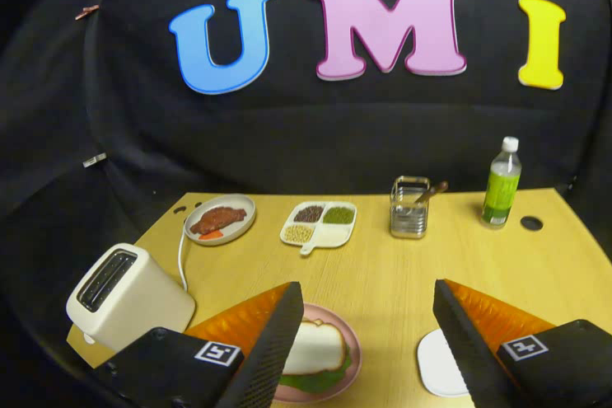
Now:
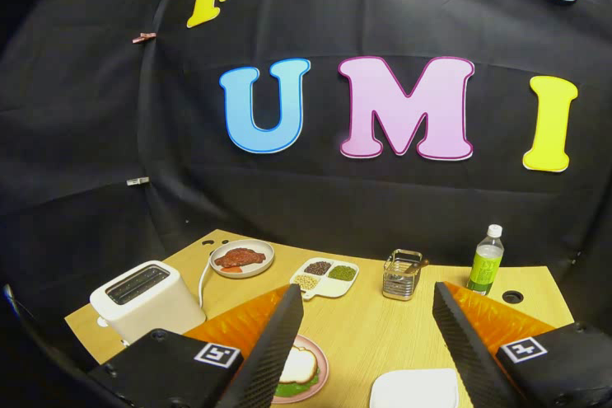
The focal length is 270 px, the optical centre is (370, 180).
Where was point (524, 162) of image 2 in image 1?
[520, 77]
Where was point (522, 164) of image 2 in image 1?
[518, 79]
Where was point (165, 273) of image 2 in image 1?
[132, 257]
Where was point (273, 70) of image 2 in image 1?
[231, 2]
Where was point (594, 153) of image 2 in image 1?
[584, 79]
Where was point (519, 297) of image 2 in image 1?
[537, 224]
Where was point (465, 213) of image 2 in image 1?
[465, 132]
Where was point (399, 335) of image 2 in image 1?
[427, 279]
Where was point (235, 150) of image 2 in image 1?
[193, 96]
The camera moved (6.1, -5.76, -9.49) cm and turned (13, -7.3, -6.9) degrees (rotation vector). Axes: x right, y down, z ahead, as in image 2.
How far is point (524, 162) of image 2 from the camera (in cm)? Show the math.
Same point in image 1: (520, 77)
Lens distortion: too large to triangulate
Estimated depth: about 67.2 cm
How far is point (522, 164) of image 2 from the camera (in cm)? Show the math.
Same point in image 1: (518, 79)
Lens distortion: too large to triangulate
Estimated depth: about 67.3 cm
